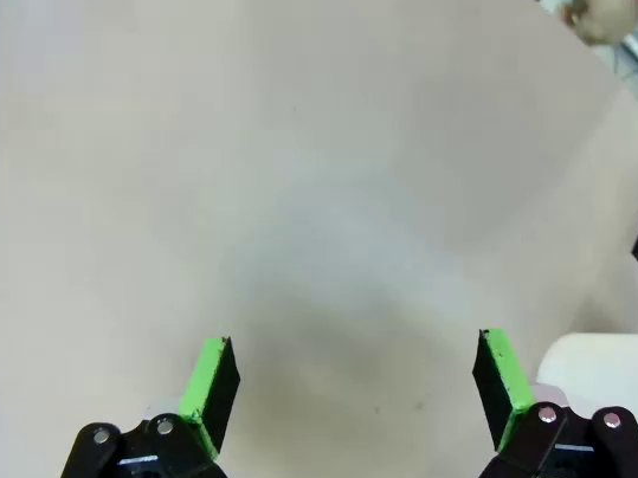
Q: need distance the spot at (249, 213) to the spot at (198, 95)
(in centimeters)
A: 8.2
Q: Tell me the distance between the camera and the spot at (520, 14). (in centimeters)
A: 27.6
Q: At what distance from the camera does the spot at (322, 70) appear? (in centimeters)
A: 25.8
